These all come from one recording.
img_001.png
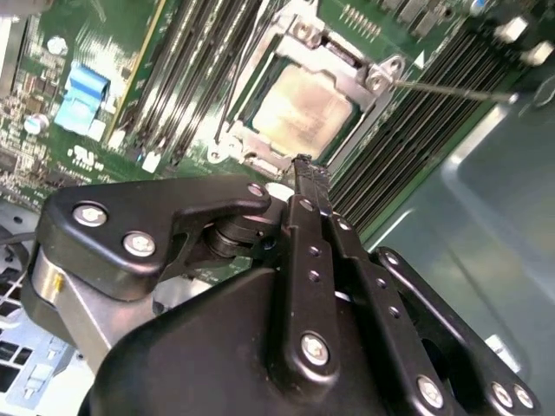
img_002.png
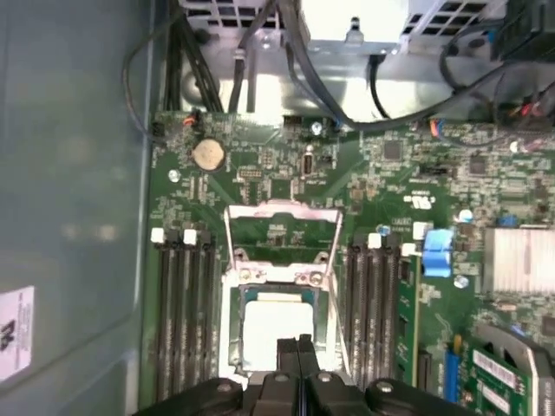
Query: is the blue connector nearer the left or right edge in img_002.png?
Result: Right
